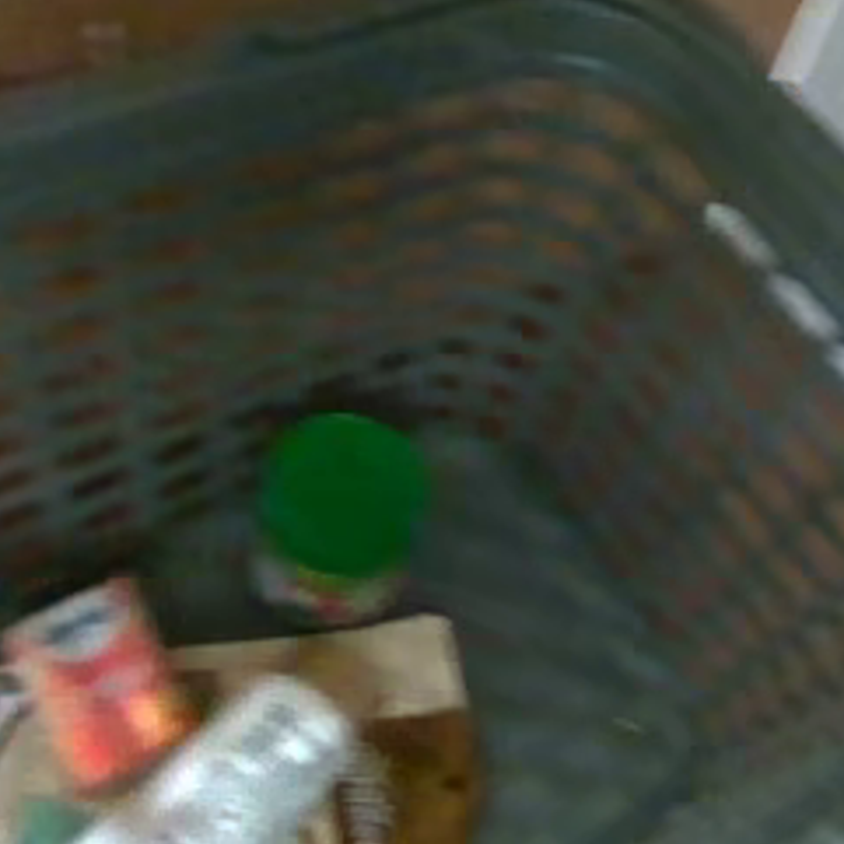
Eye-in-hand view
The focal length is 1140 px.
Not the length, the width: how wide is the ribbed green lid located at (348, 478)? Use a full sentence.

The physical width of the ribbed green lid located at (348, 478) comes out to 64 millimetres.

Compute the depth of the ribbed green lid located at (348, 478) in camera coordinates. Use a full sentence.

Seen from the camera, the ribbed green lid located at (348, 478) lies at a depth of 469 millimetres.

